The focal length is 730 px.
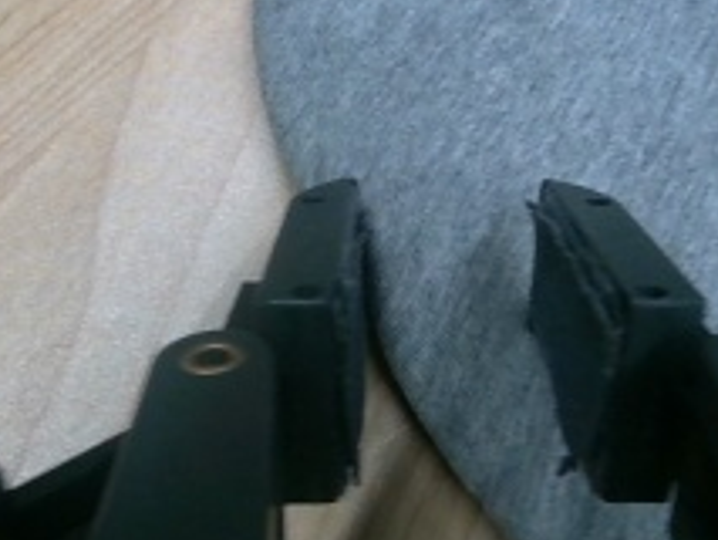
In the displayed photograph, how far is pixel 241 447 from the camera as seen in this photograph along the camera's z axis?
0.06 metres

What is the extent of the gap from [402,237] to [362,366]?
19 mm

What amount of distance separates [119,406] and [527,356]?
0.06 m

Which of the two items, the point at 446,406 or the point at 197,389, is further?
the point at 446,406

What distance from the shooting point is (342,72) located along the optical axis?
12.4 cm

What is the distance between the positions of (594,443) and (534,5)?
8.6 centimetres

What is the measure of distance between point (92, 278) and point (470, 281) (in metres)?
0.06

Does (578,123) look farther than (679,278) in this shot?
Yes

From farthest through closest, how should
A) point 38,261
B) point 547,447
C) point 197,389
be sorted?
1. point 38,261
2. point 547,447
3. point 197,389

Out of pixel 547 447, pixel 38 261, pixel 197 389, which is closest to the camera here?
pixel 197 389

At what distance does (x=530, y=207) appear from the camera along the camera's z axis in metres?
0.10

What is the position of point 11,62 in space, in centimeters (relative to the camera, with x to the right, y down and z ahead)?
(-5.9, -3.5, 12.6)

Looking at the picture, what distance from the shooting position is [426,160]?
0.11 m

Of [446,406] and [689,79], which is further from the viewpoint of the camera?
[689,79]

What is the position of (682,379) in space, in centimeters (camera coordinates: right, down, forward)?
(3.3, 1.1, 7.2)

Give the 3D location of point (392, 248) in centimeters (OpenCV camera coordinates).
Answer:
(0.5, -0.3, 10.1)

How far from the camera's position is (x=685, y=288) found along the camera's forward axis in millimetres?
71

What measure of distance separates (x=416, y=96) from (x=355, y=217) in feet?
0.12

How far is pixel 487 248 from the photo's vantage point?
0.10 meters

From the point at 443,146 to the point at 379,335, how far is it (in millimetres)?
31

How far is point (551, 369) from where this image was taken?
90 mm

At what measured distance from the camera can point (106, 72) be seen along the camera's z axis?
12.6 cm

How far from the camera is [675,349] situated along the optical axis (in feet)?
0.23
